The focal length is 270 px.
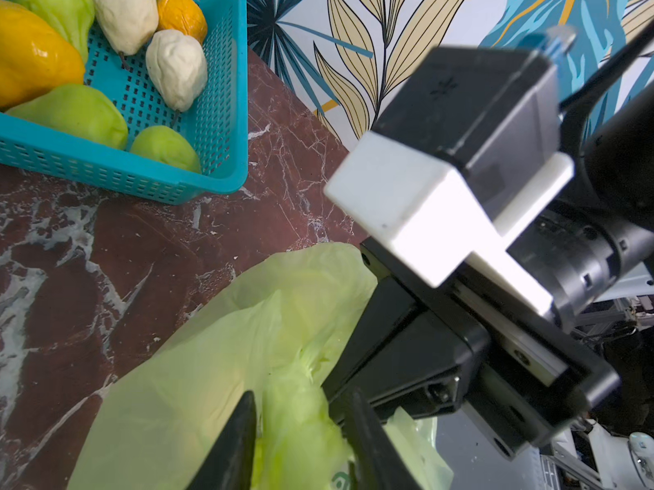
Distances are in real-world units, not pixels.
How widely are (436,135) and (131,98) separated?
400 millimetres

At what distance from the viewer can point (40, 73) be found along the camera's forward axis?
219mm

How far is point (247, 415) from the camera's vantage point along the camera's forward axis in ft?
0.258

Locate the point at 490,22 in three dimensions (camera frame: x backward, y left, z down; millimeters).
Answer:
(-460, -255, -330)

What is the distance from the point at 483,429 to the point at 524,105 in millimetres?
139

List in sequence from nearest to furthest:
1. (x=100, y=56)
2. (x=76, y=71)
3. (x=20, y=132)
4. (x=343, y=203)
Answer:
1. (x=343, y=203)
2. (x=20, y=132)
3. (x=76, y=71)
4. (x=100, y=56)

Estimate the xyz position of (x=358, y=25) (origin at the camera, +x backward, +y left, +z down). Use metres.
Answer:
(-0.498, -0.053, -0.368)

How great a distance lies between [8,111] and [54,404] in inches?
9.26

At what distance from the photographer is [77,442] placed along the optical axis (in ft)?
0.652

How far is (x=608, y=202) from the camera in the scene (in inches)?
5.01

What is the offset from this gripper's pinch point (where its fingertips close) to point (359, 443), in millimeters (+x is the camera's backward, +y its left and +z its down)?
(21, -18, -1)

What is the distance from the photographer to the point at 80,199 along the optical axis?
9.93 inches

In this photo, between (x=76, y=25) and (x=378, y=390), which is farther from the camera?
(x=76, y=25)

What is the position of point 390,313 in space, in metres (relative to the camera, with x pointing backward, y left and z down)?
(-0.126, -0.027, 0.029)

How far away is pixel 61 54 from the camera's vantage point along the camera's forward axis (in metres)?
0.229

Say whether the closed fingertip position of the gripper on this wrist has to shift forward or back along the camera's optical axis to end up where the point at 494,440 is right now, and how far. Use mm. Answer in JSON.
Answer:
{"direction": "forward", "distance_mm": 40}

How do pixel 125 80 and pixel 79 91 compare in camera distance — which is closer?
pixel 79 91

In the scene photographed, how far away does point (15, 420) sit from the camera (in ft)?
0.593

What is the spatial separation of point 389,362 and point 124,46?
0.430m

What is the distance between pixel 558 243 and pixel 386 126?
111 mm

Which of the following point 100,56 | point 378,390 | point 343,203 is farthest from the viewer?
point 100,56

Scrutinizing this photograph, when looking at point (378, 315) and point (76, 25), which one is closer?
point (378, 315)

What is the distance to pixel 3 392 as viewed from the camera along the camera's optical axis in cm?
18.1

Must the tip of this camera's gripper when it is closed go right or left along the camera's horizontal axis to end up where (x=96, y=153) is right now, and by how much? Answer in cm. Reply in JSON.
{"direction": "left", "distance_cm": 15.8}

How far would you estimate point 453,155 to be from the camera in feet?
0.196

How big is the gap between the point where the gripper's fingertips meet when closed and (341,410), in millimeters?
34

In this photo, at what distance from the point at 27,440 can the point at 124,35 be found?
0.389 m
